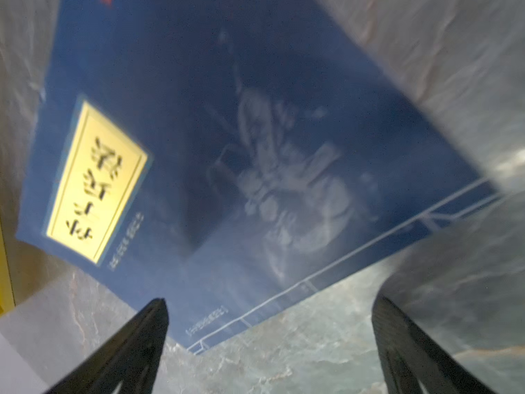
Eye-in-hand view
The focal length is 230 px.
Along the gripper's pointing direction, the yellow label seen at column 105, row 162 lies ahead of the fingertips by 3.4 centimetres.
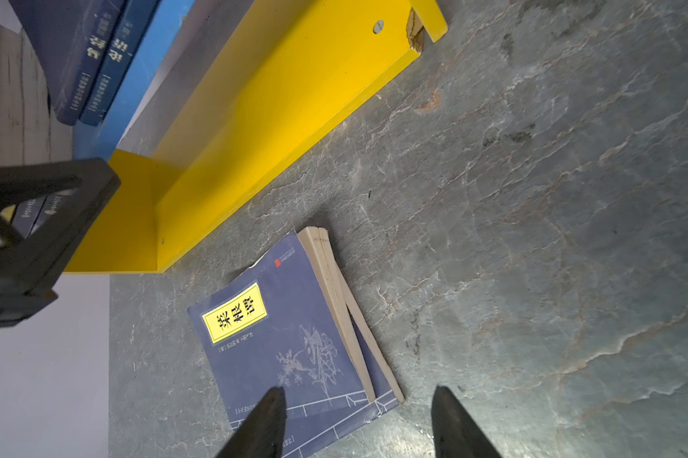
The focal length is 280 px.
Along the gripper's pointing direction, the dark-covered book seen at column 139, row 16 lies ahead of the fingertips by 11.3 centimetres.
